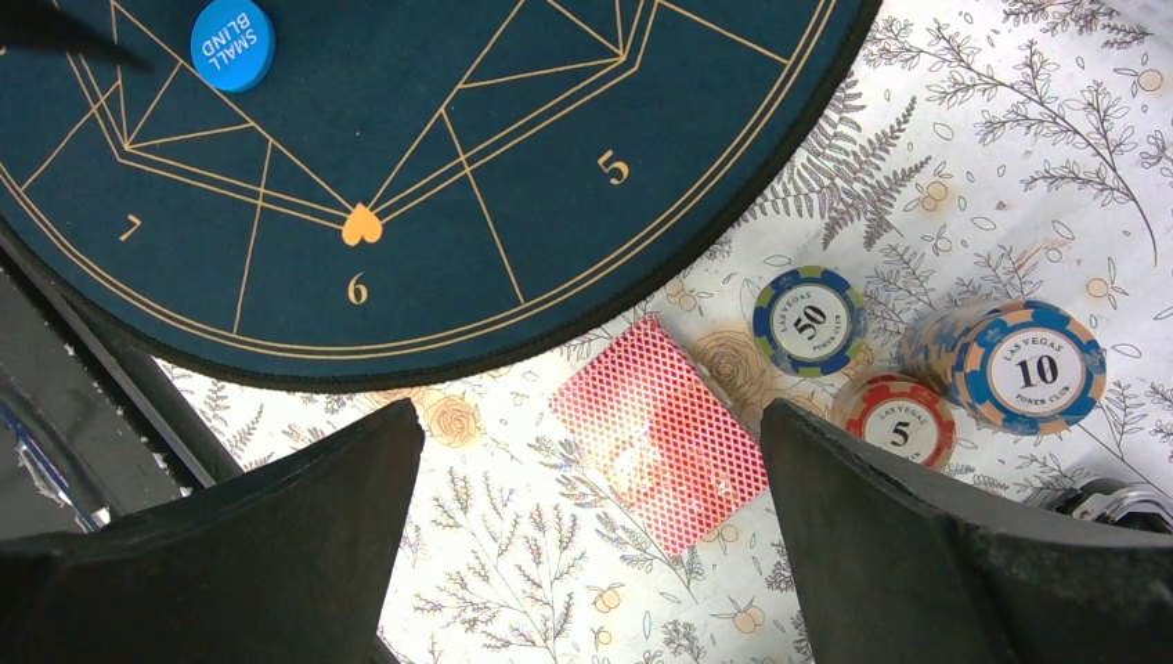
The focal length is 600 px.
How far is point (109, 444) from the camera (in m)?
0.353
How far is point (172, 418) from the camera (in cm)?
35.0
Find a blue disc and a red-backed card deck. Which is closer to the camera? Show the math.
Blue disc: at (234, 42), depth ≈ 32.1 cm
Red-backed card deck: at (674, 453), depth ≈ 27.0 cm
Compare the depths: 27.0 < 32.1
Closer: red-backed card deck
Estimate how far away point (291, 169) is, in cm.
32.2
